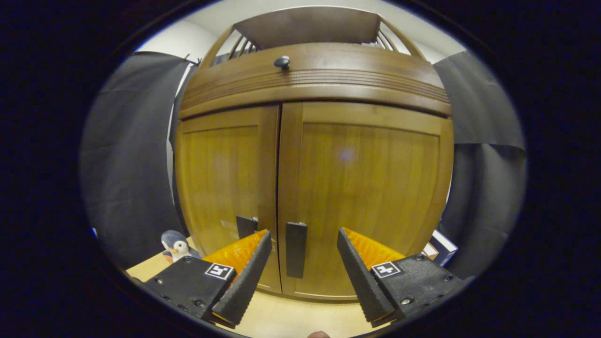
What distance separates the shoe cabinet near 310,154 from the camera (centimeters)? Just the number. 19.6
How far off is pixel 324,103 from whoever took this picture (centimeters)? Just the number. 18.0
checking depth order, pixel 211,258 or pixel 182,209 nearer the camera? pixel 211,258
